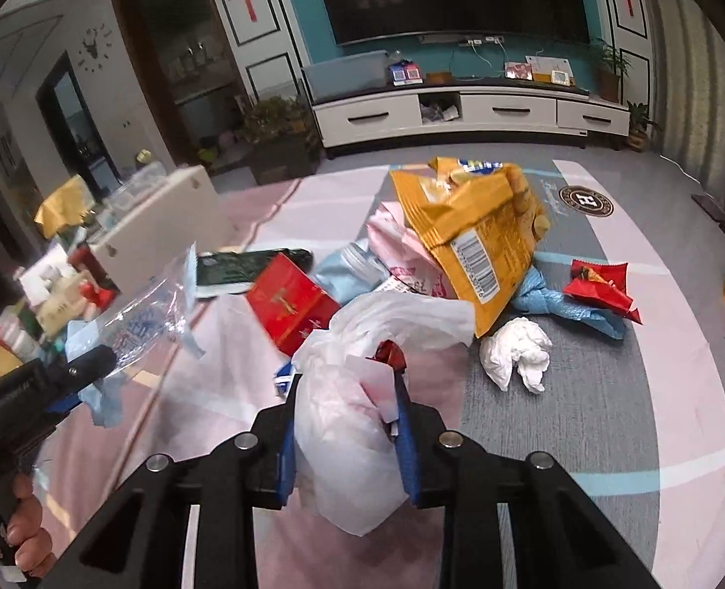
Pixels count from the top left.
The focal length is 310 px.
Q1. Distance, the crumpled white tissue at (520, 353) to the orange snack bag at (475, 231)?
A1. I'd say 80 millimeters.

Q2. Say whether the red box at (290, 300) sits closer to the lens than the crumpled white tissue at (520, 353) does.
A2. No

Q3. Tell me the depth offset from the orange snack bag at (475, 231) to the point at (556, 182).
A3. Estimated 192 millimeters.

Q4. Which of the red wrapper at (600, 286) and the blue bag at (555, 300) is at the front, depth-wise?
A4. The red wrapper is nearer.

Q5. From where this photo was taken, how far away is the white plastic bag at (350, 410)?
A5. 92 millimeters.

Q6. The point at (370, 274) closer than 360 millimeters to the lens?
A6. Yes

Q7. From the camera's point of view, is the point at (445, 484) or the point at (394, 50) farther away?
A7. The point at (394, 50) is deeper.

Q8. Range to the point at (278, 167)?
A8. Somewhere near 1633 millimeters.

